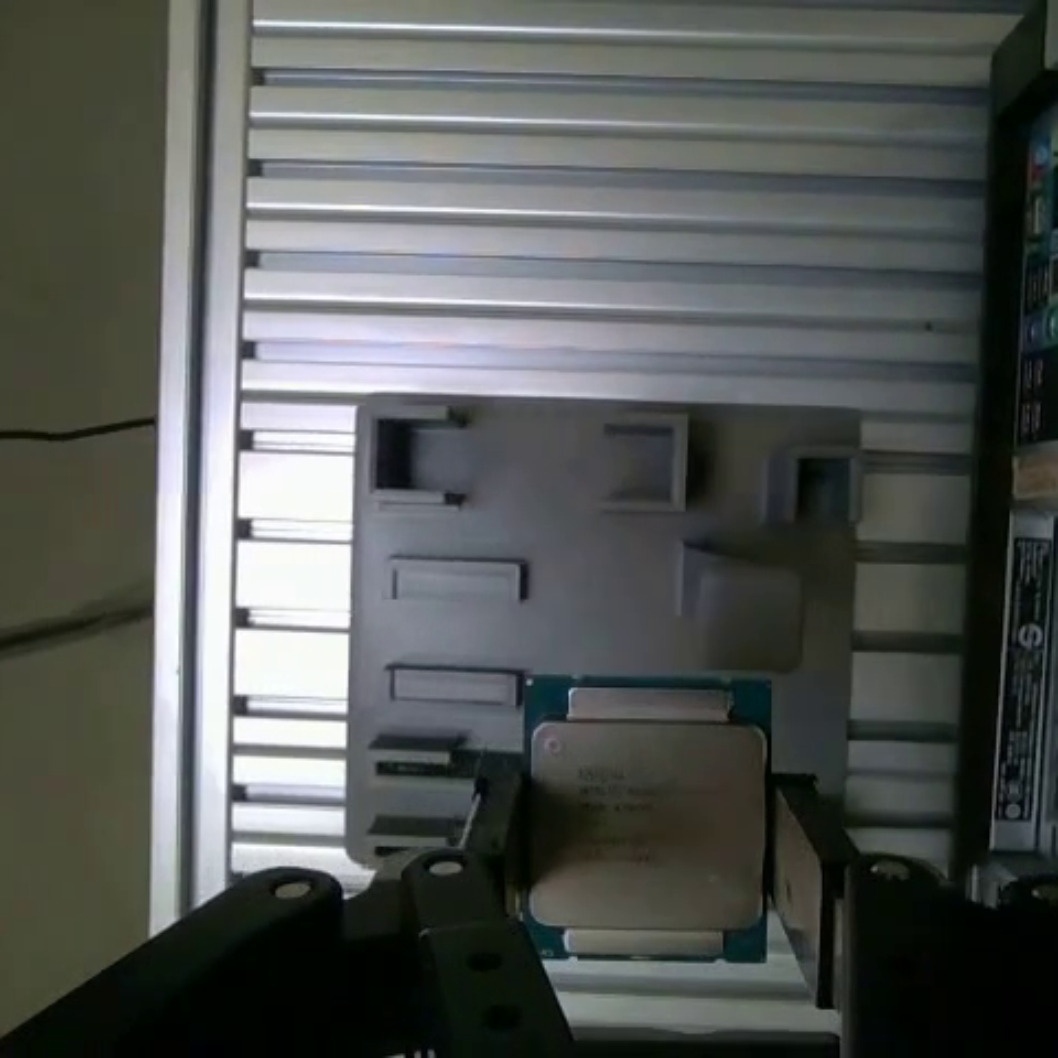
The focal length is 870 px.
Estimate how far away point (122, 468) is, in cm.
120.9
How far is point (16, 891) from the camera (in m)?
1.240
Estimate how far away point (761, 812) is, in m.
0.156
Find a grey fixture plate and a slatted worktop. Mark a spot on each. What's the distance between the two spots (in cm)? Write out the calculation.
Grey fixture plate: pixel (600, 563), depth ≈ 37.6 cm
Slatted worktop: pixel (600, 221), depth ≈ 37.7 cm
Offset across the image ≈ 14.8 cm
Depth offset = 37.7 − 37.6 = 0.1 cm
Distance = √(offset across the image² + depth offset²) = √(14.8² + 0.1²) = 14.8 cm
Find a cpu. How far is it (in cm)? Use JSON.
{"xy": [644, 814], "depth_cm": 15.7}
